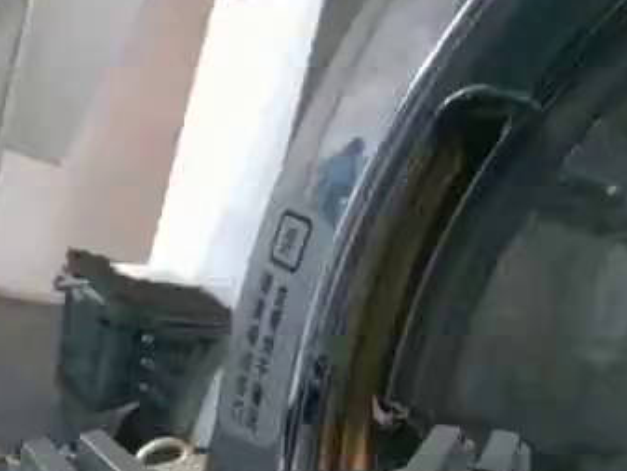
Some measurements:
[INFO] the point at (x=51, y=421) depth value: 1.4 m
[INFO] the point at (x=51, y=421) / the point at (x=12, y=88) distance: 0.8 m
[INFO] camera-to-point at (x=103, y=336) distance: 1.2 m
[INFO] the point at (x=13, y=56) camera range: 1.3 m
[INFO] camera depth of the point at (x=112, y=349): 1.2 m
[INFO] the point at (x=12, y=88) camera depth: 1.3 m
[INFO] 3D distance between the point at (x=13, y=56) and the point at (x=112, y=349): 0.7 m
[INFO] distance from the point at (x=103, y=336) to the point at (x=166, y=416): 0.2 m
